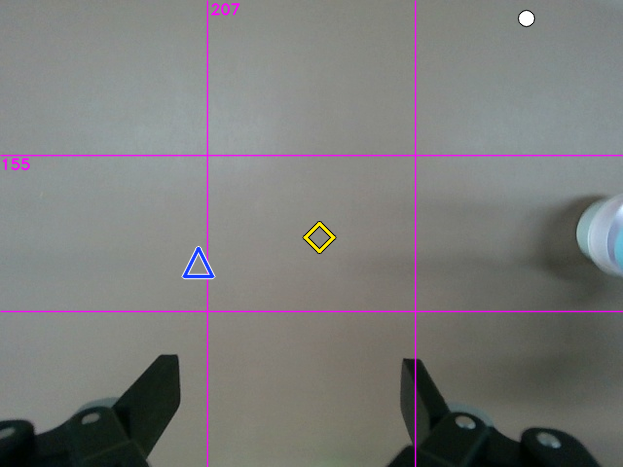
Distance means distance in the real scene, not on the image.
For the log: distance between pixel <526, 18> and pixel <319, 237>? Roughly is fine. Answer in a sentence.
The estimated distance from pixel <319, 237> to pixel <526, 18> is 17 inches.
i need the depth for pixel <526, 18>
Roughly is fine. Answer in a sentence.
The scene depth at pixel <526, 18> is 21 inches.
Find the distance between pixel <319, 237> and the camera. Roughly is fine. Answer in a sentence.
The range from the camera to pixel <319, 237> is 24 inches.
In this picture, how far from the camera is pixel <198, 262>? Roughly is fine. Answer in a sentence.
Measured from the camera, pixel <198, 262> is 24 inches away.
